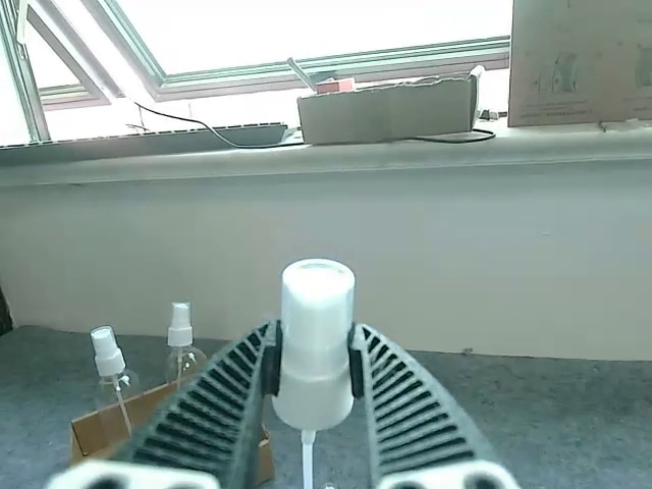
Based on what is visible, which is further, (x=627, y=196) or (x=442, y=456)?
(x=627, y=196)

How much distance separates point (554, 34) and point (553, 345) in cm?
33.8

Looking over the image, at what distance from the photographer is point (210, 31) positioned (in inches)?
30.45

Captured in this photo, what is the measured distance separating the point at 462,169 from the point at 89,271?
0.544 meters

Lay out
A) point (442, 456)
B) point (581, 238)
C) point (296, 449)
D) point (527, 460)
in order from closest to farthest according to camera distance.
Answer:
point (442, 456) → point (527, 460) → point (296, 449) → point (581, 238)

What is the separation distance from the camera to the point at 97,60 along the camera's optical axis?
785 millimetres

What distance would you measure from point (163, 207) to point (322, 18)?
387mm

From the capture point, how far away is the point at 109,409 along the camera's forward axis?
0.421m

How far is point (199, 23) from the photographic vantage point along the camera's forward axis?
2.530 feet

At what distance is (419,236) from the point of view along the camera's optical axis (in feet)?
1.741

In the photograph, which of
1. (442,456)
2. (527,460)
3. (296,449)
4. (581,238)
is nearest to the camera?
(442,456)

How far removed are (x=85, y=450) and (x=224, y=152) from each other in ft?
1.100

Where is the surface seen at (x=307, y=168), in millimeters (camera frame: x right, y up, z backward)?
(-32, 83, -491)

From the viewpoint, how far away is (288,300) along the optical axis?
124mm

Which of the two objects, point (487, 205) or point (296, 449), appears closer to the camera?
point (296, 449)

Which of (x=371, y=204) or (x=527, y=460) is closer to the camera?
(x=527, y=460)

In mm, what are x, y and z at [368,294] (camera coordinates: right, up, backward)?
(39, -62, -574)

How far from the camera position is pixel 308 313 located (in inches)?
4.77

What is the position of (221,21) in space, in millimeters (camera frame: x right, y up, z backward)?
(-191, 370, -762)

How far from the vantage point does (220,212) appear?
1.924 ft

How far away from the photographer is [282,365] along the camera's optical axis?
12.9 cm

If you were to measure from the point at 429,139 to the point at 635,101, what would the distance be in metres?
0.206

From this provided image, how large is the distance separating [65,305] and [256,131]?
44.1 centimetres
